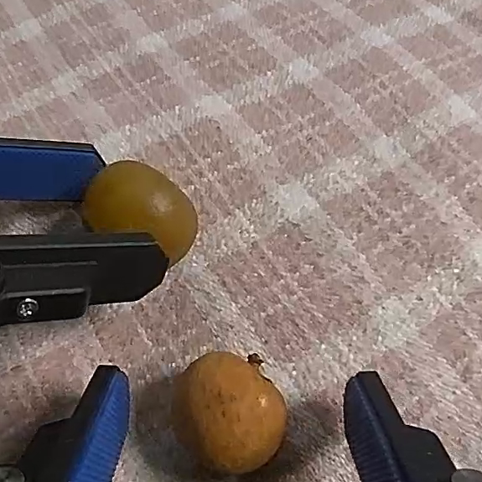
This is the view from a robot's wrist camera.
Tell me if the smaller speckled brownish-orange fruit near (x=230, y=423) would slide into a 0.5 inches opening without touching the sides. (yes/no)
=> No.
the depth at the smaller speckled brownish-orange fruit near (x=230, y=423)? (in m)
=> The smaller speckled brownish-orange fruit near (x=230, y=423) is at a depth of 0.110 meters.
